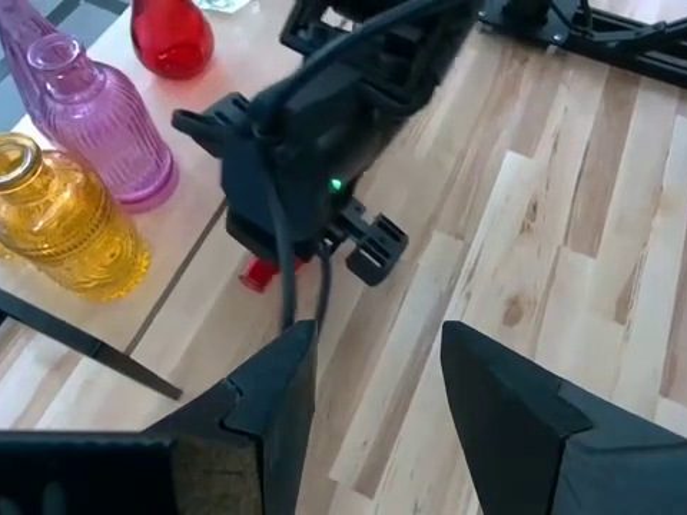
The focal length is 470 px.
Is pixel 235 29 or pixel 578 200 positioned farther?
pixel 578 200

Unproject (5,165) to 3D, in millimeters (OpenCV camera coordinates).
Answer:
(-166, -45, 225)

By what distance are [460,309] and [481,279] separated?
0.142 ft

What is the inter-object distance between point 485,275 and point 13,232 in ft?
1.376

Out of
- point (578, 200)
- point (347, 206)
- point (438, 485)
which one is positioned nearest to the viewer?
point (347, 206)

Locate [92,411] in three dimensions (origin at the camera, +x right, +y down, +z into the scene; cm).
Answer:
(-23.7, 14.5, 43.2)

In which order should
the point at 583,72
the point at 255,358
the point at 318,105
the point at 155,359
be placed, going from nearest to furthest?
the point at 255,358, the point at 318,105, the point at 155,359, the point at 583,72

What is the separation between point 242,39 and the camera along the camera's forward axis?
0.437 metres

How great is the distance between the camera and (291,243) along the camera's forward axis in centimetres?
27.0

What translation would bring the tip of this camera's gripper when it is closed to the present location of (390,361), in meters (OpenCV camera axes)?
(0.036, 0.083, 0.351)

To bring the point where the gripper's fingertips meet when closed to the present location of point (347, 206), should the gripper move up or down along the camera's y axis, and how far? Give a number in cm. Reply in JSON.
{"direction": "up", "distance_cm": 5.9}

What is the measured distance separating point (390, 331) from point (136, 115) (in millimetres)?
302

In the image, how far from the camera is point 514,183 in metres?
0.552

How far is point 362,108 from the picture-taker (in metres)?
0.224

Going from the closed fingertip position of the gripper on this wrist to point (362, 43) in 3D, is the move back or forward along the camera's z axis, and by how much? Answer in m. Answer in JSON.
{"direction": "forward", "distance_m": 0.103}

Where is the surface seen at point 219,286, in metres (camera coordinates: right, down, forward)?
(-0.130, 0.031, 0.488)

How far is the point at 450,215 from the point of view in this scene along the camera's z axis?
1.744 ft

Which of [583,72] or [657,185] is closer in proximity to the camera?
[657,185]

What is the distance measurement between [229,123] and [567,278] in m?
0.386

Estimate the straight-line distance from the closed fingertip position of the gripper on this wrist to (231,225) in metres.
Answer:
0.201

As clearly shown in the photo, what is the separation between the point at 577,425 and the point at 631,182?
0.601 meters

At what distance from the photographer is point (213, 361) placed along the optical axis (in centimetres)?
45.6

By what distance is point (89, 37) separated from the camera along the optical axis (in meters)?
1.798

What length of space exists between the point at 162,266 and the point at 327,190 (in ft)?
0.563

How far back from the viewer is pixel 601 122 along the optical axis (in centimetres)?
59.5

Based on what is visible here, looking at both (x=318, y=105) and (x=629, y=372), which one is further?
(x=629, y=372)

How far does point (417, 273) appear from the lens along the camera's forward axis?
19.70 inches
